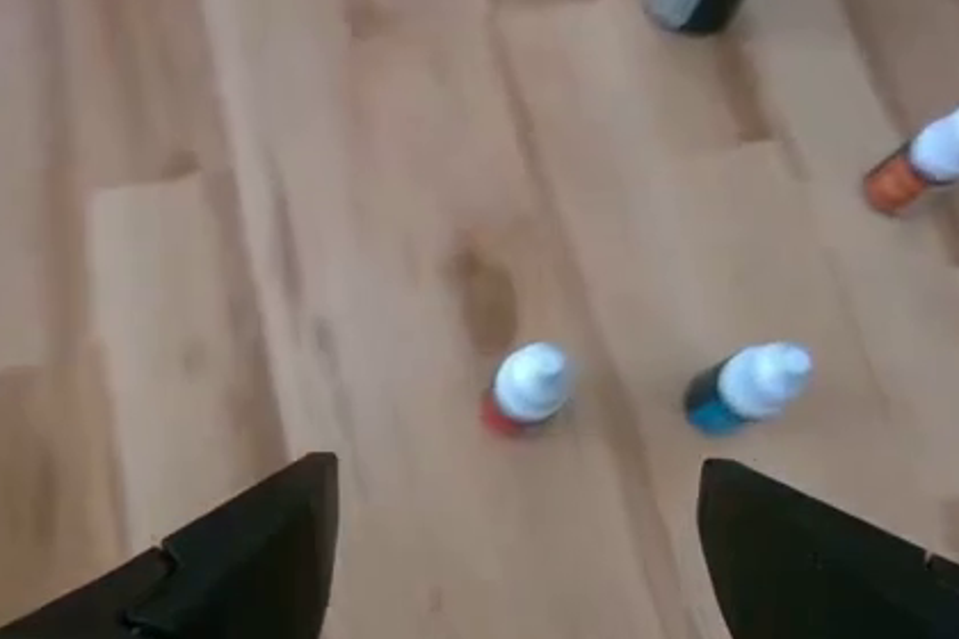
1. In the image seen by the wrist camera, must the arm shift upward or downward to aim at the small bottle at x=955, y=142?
up
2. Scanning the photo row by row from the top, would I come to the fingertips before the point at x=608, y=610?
yes
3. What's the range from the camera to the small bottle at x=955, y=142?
21 centimetres
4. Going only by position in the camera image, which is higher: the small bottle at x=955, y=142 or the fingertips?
the small bottle at x=955, y=142
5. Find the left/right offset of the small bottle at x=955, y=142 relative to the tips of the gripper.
right by 13 centimetres
